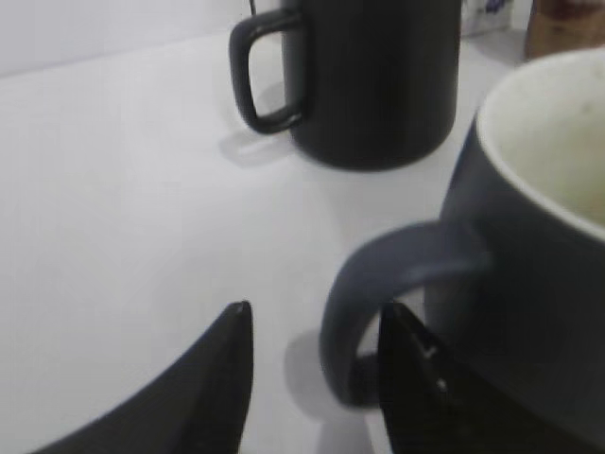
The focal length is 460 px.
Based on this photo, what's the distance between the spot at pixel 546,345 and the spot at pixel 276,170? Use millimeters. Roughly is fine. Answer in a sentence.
The vector from the spot at pixel 546,345 to the spot at pixel 276,170 has a length of 167 millimeters.

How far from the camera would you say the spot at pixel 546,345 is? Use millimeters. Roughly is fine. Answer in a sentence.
Seen from the camera, the spot at pixel 546,345 lies at a depth of 92 millimeters.

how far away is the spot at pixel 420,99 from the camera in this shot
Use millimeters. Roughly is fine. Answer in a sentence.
The camera sees the spot at pixel 420,99 at a depth of 212 millimeters.

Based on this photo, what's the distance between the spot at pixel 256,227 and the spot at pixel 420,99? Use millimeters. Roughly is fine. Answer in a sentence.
Going straight from the spot at pixel 256,227 to the spot at pixel 420,99 covers 94 millimeters.

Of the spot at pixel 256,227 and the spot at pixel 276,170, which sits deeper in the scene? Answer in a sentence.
Of the spot at pixel 256,227 and the spot at pixel 276,170, the more remote from the camera is the spot at pixel 276,170.

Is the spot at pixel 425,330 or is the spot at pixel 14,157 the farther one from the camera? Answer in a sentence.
As for the spot at pixel 425,330 and the spot at pixel 14,157, the farther away is the spot at pixel 14,157.

